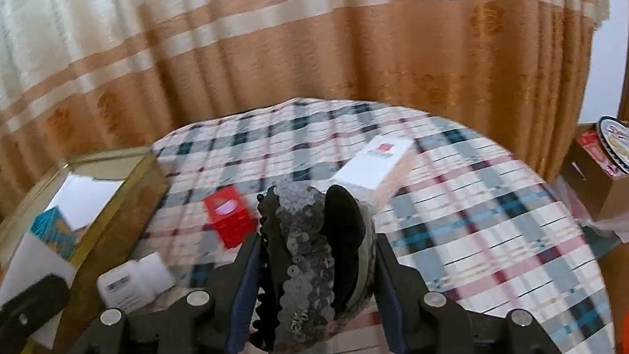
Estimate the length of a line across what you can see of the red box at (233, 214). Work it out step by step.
Real size ≈ 3.1 cm
Opposite edges: (212, 227), (247, 207)
Size in pixels = √((247 - 212)² + (227 - 207)²) = 40 px
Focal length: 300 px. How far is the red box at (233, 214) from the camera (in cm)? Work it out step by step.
Depth = focal length · real size / size in pixels = 300 · 3.1 / 40 = 23.2 cm
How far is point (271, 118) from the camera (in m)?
0.409
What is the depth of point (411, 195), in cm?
24.0
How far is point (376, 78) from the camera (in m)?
0.491
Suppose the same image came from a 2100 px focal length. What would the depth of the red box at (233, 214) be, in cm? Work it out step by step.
Depth = focal length · real size / size in pixels = 2100 · 3.1 / 40 = 162.8 cm
